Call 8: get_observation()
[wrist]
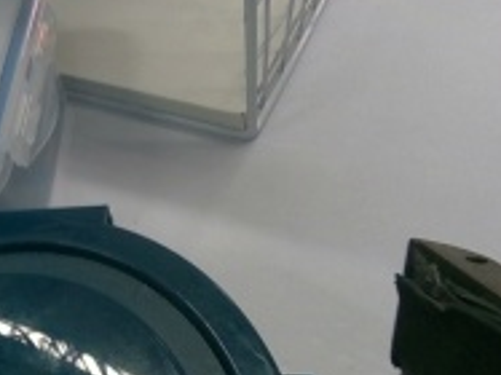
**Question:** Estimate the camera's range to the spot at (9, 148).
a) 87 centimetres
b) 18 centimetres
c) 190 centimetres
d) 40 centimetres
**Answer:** b

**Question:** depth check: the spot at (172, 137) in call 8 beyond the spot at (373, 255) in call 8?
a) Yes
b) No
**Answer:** a

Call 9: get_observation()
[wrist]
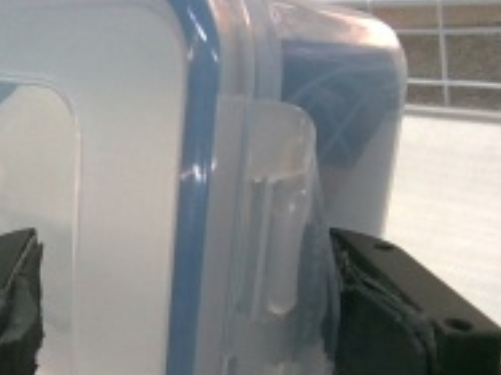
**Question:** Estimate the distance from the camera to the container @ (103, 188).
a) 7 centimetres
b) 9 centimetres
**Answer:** b

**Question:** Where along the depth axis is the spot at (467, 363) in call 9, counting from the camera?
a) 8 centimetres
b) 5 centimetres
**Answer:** a

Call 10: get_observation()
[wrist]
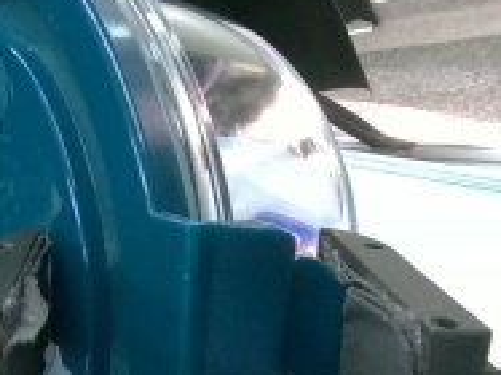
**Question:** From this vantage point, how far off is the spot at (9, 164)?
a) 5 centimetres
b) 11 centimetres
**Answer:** b

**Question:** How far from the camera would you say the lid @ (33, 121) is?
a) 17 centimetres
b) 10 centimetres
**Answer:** b

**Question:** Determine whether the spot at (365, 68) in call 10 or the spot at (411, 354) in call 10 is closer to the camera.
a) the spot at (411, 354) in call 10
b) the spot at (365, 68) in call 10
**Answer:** a

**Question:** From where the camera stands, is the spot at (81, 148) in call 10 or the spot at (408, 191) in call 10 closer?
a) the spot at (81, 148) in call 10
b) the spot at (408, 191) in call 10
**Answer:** a

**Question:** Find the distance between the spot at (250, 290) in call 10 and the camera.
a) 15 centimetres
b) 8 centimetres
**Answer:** b

